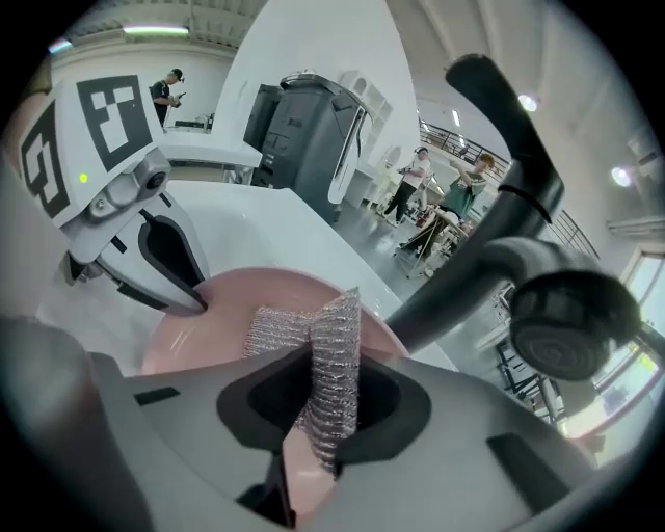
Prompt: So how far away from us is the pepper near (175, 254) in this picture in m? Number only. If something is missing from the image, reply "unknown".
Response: unknown

Prompt: For my depth test, please say which of pixel (369, 241) and pixel (258, 362) is the farther object.
Response: pixel (369, 241)

Prompt: Depth estimate for the pink plate near (223, 312), please. (in m) Number only. If something is missing from the image, reply "unknown".
Response: 0.130

Prompt: 1.7 metres: is pixel (440, 212) farther than that from the camera?
Response: Nope

